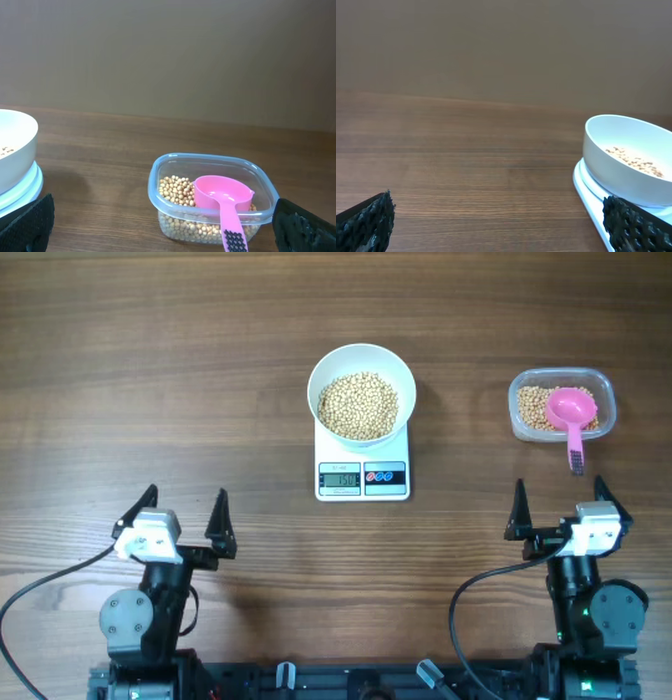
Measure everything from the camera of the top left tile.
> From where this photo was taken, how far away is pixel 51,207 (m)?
About 0.093m from the camera.
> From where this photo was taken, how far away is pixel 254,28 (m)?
About 0.547m from the camera.
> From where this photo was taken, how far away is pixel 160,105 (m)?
About 0.626m from the camera.
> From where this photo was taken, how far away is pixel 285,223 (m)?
About 0.087m from the camera.
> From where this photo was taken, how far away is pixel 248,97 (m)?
About 0.619m from the camera.
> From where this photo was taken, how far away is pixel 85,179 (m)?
About 0.379m from the camera.
